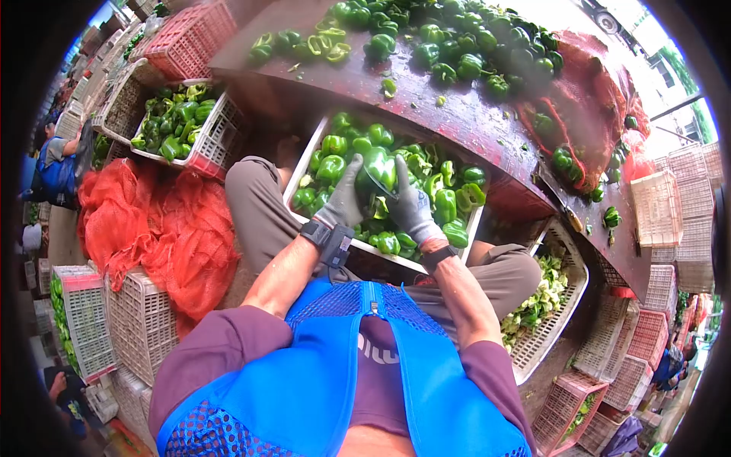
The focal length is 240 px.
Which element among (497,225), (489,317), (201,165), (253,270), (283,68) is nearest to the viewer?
(489,317)

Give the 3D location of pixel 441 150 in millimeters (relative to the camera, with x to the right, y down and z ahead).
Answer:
(186, -255, 593)

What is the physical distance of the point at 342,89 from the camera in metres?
0.531

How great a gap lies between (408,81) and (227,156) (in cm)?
73.7

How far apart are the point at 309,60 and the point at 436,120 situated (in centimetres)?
41.8

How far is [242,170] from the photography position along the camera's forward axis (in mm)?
431

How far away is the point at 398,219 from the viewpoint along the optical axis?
0.446 metres

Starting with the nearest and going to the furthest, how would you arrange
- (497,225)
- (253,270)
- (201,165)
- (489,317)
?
(489,317)
(253,270)
(201,165)
(497,225)

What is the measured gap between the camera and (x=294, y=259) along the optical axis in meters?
0.366

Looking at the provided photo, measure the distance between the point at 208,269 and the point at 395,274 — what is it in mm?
741

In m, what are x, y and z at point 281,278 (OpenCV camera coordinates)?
(-0.147, 0.055, 0.349)

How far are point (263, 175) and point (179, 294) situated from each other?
561mm

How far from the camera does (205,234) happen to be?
759mm

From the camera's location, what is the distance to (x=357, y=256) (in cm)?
91.0

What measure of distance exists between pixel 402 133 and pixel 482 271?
0.426 m

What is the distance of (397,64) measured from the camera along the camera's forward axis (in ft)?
1.791

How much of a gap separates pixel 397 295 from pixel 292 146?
0.805 metres

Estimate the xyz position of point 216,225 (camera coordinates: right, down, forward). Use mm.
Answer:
(-632, -72, 788)

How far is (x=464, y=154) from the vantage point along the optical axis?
22.91 inches

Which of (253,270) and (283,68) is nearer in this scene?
(253,270)

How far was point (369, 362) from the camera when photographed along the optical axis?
0.223m

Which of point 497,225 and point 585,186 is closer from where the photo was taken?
point 585,186
